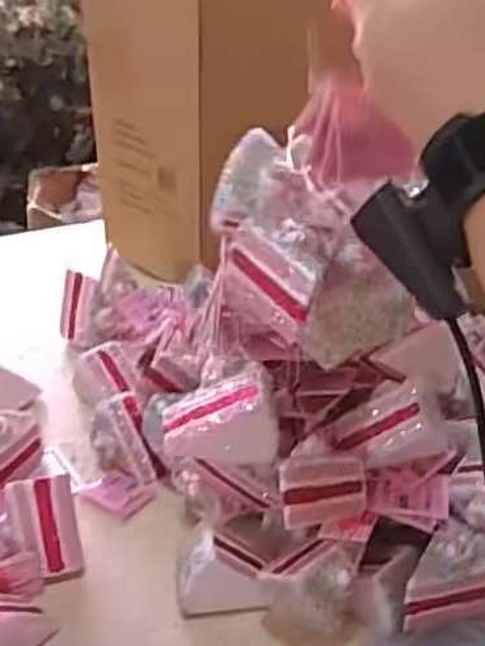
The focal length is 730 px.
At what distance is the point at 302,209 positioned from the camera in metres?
0.516

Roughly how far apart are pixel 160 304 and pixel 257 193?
0.443 m

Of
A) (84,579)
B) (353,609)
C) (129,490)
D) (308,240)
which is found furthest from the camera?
(129,490)

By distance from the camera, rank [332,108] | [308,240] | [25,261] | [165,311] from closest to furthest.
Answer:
[332,108]
[308,240]
[165,311]
[25,261]

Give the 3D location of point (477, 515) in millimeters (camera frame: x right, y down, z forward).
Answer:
(189, 154, 557)

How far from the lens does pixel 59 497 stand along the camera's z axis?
23.87 inches

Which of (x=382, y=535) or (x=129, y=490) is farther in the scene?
(x=129, y=490)

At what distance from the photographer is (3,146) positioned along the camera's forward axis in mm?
2424

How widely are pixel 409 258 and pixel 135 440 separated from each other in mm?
447

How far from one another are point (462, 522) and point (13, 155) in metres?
2.174

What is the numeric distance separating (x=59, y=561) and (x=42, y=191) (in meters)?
1.127

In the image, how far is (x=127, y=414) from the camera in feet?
2.415

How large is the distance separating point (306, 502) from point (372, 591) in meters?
0.102

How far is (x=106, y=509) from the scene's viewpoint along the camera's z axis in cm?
69.4

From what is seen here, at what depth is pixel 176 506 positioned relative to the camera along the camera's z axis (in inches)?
27.33

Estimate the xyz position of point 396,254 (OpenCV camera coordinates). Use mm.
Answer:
(75, -32, 357)

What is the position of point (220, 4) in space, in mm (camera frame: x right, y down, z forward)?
(-18, -349, 904)

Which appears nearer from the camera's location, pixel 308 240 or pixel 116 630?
pixel 308 240

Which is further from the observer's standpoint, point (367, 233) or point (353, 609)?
point (353, 609)

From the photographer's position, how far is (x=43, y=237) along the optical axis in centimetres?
120.7

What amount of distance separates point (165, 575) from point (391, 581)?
19.8cm

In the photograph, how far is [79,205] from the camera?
67.85 inches

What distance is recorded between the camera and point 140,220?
1.101 m
